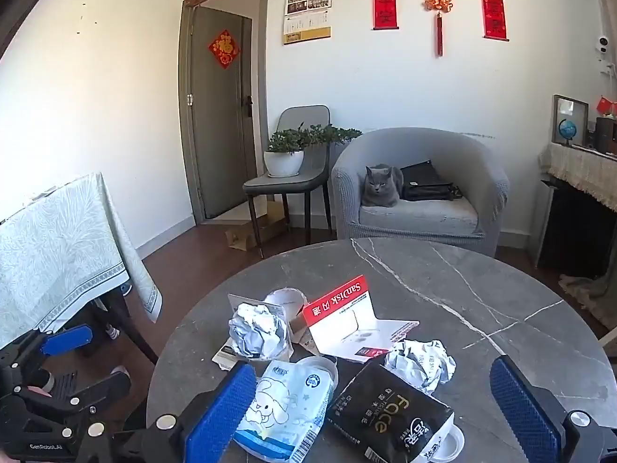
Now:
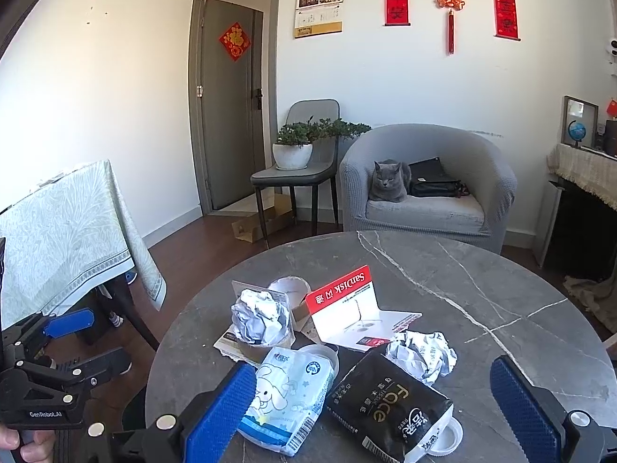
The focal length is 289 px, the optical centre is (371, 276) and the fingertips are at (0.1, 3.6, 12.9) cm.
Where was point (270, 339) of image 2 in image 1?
[268, 353]
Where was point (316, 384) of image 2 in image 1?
[316, 397]
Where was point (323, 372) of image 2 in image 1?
[323, 385]
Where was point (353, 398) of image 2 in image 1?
[354, 409]
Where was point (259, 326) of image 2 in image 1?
[257, 340]
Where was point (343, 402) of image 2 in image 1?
[344, 414]
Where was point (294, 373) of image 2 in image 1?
[294, 386]
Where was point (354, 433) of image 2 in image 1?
[356, 444]
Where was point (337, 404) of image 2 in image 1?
[338, 416]
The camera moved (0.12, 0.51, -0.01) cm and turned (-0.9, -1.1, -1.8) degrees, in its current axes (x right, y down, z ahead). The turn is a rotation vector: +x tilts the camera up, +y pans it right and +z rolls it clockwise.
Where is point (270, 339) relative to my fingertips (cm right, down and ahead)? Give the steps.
In image 1: (268, 353)
Lens distortion: small
Corrected for the turn = (268, 353) rotated by (0.9, 1.1, 1.8) degrees = (272, 345)
Parallax in y = 345 - 339 = 6 px, too small to triangulate
Estimated depth ≈ 22.3 cm
Right of the camera ≈ -8.3 cm
Down from the camera ≈ 5.2 cm
Offset = (right, down, depth) - fingertips = (-8.3, 5.2, 22.3) - (0.1, 3.6, 12.9) = (-8.4, 1.6, 9.4) cm
Between the fingers? no
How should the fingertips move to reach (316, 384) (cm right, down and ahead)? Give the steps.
In image 1: (316, 397)
Lens distortion: small
Corrected for the turn = (316, 397) rotated by (0.9, 1.1, 1.8) degrees = (318, 390)
Parallax in y = 390 - 384 = 6 px, too small to triangulate
Estimated depth ≈ 18.7 cm
Right of the camera ≈ -3.8 cm
Down from the camera ≈ 7.5 cm
Offset = (right, down, depth) - fingertips = (-3.8, 7.5, 18.7) - (0.1, 3.6, 12.9) = (-3.9, 3.9, 5.8) cm
Between the fingers? no
